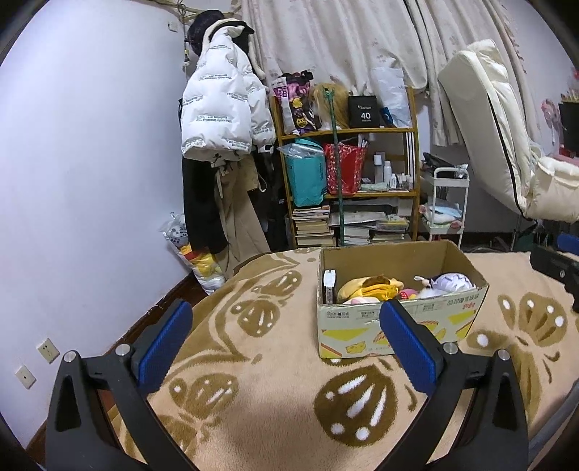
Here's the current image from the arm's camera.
Seen from the camera, the spot at pixel (374, 366) lies at a depth of 10.2 in.
In this photo, of the spot at pixel (269, 186) and the spot at pixel (214, 416), the more distant one is the spot at pixel (269, 186).
Judging by eye, the spot at pixel (176, 246) is 40.2 in from the camera.
The spot at pixel (186, 311) is at a depth of 3.7 in.
As the crow flies, the spot at pixel (170, 371) to the spot at pixel (176, 246) is 32.6 in.
